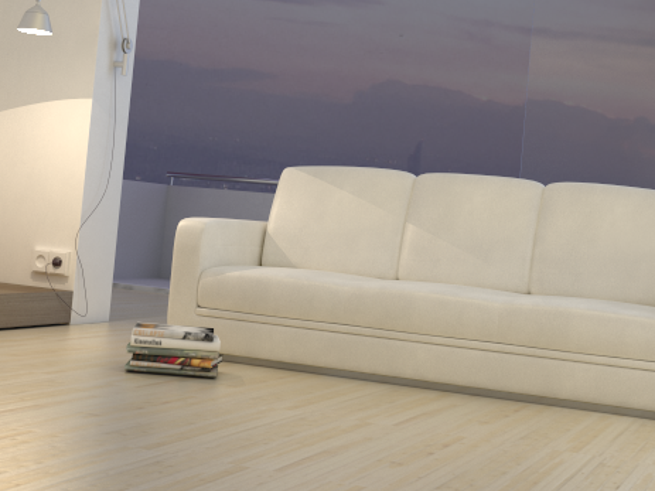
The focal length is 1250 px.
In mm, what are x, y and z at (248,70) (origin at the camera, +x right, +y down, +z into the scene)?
(-812, -1800, 12778)

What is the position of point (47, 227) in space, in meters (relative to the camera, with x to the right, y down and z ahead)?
(-1.35, -0.09, 6.08)

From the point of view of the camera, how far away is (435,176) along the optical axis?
217 inches

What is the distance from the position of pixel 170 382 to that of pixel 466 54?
9.75 m

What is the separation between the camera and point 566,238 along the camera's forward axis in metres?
5.19

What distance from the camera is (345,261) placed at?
549 cm

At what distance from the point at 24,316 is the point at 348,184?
157 centimetres

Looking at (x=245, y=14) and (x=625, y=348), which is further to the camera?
(x=245, y=14)

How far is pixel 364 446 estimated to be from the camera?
3.46 meters

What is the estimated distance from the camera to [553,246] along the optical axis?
5197 mm

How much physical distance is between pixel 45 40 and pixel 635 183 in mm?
3646

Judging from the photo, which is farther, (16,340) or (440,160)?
(440,160)

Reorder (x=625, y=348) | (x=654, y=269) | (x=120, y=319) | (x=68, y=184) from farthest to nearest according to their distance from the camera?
(x=120, y=319), (x=68, y=184), (x=654, y=269), (x=625, y=348)

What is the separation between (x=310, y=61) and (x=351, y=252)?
7758mm

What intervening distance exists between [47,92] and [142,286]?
2900 millimetres

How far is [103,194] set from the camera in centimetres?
613

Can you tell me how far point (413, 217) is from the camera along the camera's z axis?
546 cm

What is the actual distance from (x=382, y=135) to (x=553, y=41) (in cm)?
554

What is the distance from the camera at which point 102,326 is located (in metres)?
6.12

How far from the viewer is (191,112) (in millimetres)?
12613

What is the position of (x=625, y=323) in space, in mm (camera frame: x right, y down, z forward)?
(1069, 277, 4519)

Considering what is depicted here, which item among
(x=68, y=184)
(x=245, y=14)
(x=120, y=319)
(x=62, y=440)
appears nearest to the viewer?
(x=62, y=440)

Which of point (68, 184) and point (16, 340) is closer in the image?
point (16, 340)
